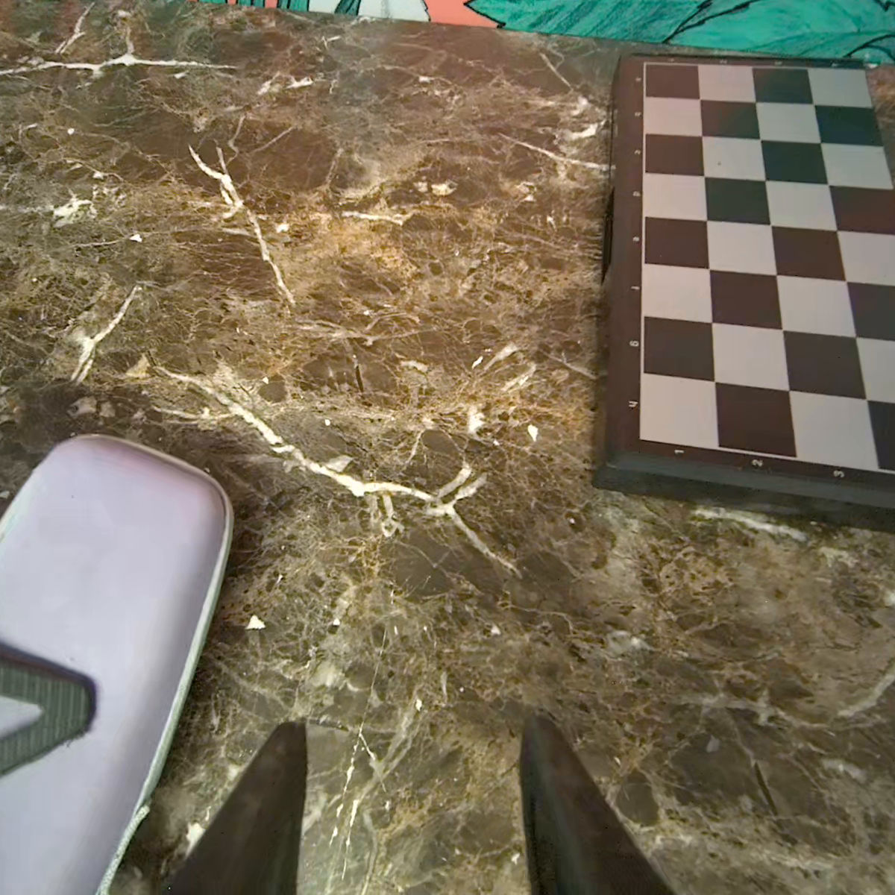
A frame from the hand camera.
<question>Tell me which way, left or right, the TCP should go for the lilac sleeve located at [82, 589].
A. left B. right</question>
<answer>A.</answer>
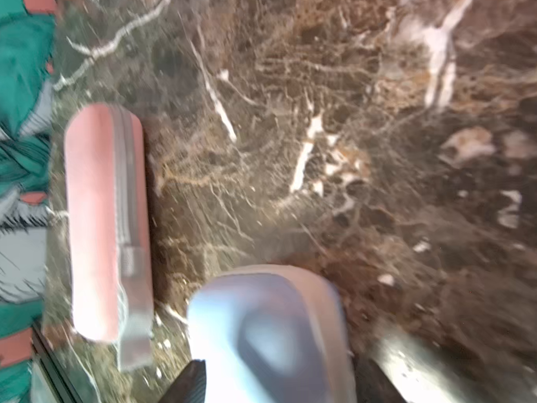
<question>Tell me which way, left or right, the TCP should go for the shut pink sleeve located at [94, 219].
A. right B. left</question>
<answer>B.</answer>
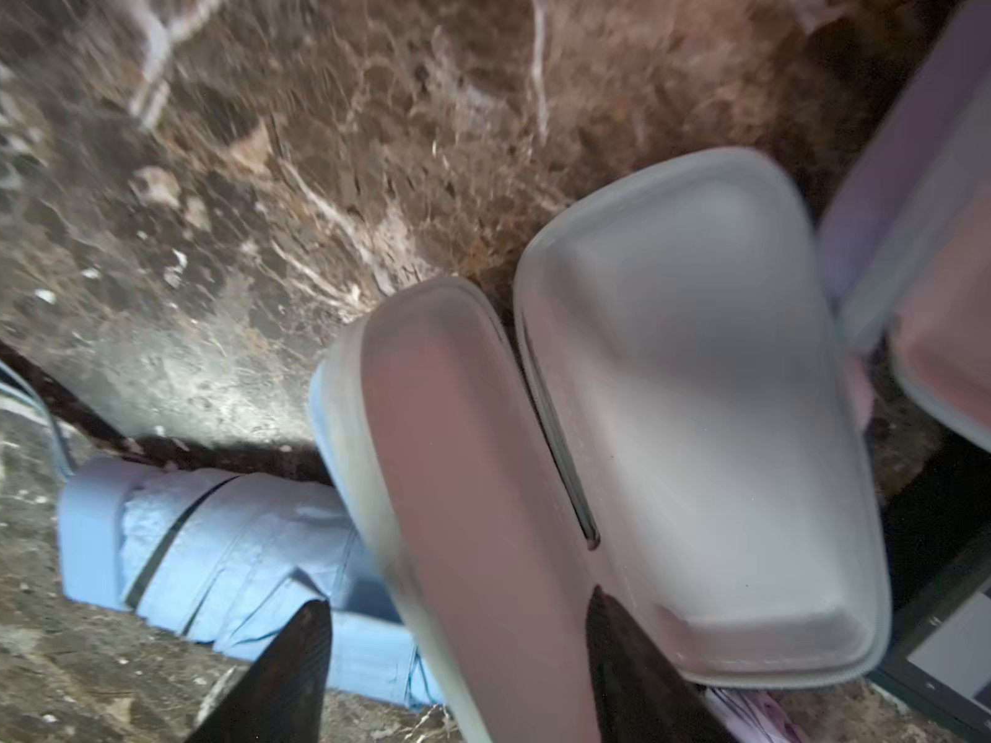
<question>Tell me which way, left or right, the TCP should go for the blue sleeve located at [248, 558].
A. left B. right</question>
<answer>A.</answer>
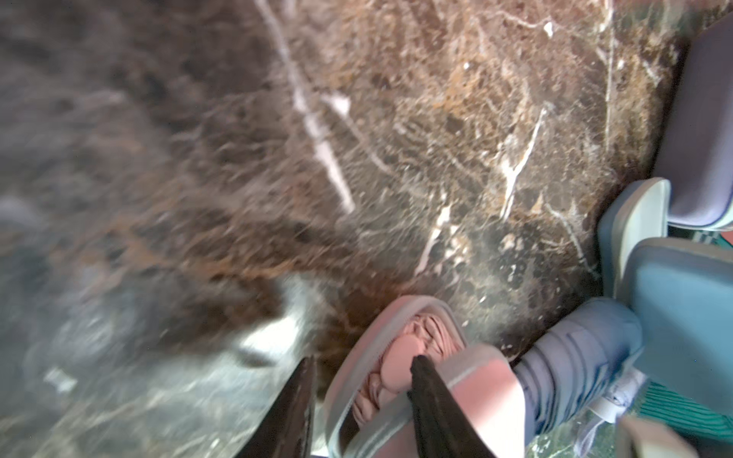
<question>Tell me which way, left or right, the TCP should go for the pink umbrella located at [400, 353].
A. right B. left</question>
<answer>A.</answer>
